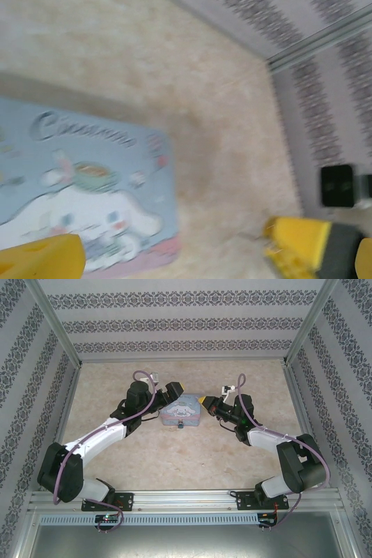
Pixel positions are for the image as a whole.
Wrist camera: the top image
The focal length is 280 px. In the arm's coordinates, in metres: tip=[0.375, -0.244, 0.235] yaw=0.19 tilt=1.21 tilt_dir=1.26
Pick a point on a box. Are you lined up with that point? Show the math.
Box: pixel (84, 190)
Going straight down, the gripper lands at: (0, 276)
Gap right in the image ≈ 0.012 m
Gap up in the image ≈ 0.057 m
Image right, in the arm's axes = (cos(yaw), sin(yaw)) = (cos(0.19), sin(0.19)) = (0.982, 0.189)
Image up, in the arm's axes = (-sin(yaw), cos(yaw)) = (-0.189, 0.982)
Move = gap right * image right + gap up * image up = 0.012 * (0.982, 0.189) + 0.057 * (-0.189, 0.982) = (0.001, 0.058) m
Target = tip + move = (0.375, -0.244) + (0.001, 0.058) = (0.376, -0.186) m
Length of the move = sqrt(0.001^2 + 0.058^2) = 0.058 m
Lined up (within 0.02 m)? 0.058 >= 0.02, so no
